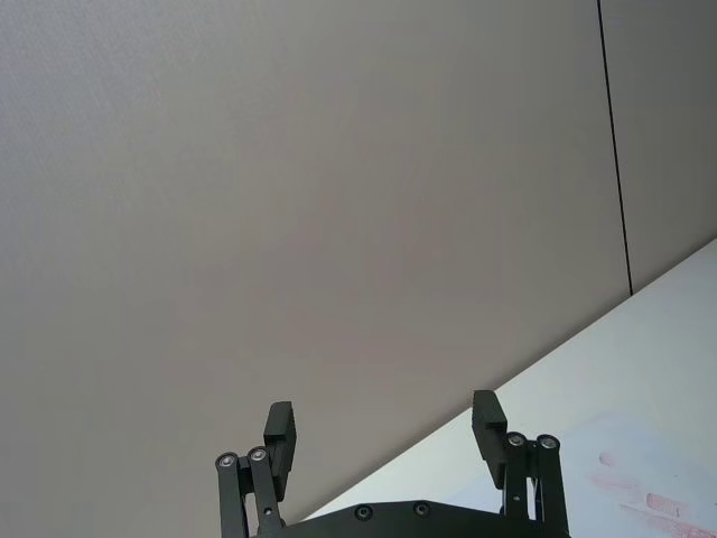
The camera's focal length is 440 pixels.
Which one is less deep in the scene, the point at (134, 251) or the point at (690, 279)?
The point at (134, 251)
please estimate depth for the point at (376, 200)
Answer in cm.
36.3 centimetres
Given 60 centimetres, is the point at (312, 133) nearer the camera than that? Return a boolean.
True
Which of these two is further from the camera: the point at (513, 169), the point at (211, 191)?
The point at (513, 169)
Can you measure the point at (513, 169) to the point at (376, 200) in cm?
16.0 centimetres
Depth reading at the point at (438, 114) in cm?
38.2 centimetres
